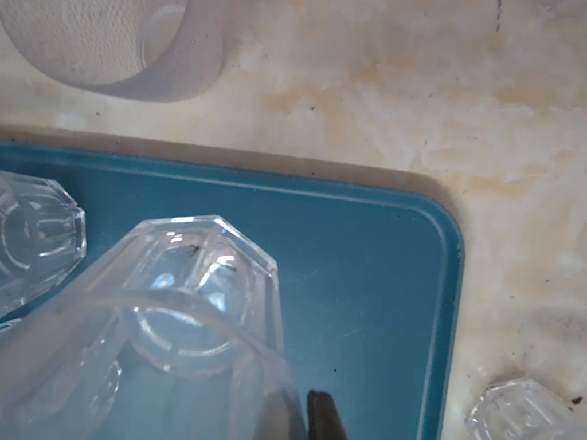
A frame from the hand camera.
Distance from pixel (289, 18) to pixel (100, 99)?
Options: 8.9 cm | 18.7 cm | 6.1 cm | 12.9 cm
12.9 cm
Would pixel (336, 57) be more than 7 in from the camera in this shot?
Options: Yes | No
Yes
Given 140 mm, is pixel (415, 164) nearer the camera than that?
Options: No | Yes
No
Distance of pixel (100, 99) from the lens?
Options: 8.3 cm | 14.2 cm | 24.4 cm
24.4 cm
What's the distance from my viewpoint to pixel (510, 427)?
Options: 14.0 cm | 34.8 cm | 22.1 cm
22.1 cm
